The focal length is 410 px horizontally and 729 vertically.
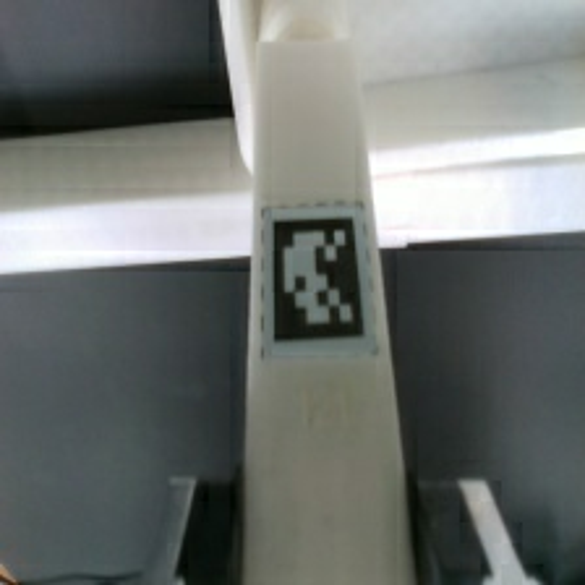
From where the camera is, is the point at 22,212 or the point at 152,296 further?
the point at 152,296

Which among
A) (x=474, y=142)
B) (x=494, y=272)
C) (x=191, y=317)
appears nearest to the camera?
(x=474, y=142)

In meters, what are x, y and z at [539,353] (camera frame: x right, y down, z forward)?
(0.145, 0.022, 0.248)

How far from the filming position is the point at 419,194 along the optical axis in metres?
0.16

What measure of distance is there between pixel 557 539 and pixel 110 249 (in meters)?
0.37

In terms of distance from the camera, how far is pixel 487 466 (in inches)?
11.95

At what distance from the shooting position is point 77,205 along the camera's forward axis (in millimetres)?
168

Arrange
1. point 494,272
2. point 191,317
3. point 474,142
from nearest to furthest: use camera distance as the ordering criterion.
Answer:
point 474,142 → point 494,272 → point 191,317

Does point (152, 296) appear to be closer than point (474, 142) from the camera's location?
No

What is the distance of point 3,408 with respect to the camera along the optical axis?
28.8 cm

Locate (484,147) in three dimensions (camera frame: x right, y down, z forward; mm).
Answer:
(70, -30, 155)

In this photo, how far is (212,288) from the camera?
231 millimetres

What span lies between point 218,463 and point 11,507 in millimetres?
191

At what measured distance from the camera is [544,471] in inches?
12.01

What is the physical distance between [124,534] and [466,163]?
0.34 m

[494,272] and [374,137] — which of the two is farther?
[494,272]

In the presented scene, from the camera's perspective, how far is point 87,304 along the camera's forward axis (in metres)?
0.24

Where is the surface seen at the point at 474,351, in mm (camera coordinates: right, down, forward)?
(106, 21, 248)

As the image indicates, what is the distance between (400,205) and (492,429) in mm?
166

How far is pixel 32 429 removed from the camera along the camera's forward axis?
0.30 metres

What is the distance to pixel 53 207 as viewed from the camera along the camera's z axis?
0.17 metres

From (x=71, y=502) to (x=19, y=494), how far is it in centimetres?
4.2
